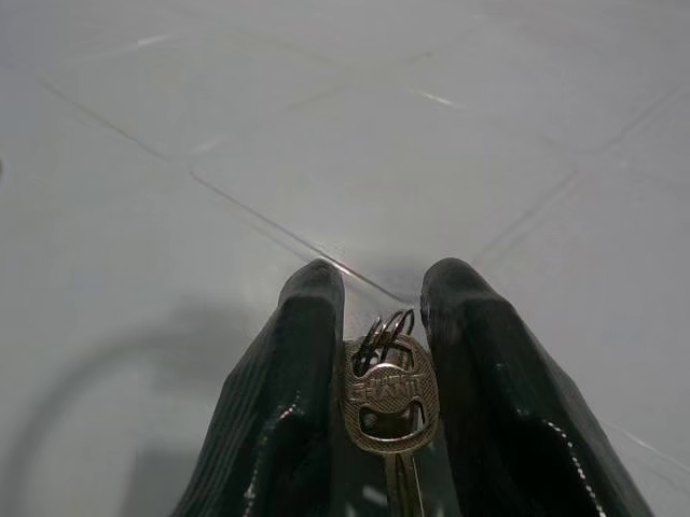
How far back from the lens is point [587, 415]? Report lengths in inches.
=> 2.4 inches
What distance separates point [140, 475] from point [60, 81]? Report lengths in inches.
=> 7.4 inches
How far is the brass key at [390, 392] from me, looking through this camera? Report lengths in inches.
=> 3.4 inches
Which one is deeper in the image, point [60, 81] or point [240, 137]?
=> point [60, 81]
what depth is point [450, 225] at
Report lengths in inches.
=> 5.5 inches
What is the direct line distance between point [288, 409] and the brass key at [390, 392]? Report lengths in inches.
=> 1.3 inches
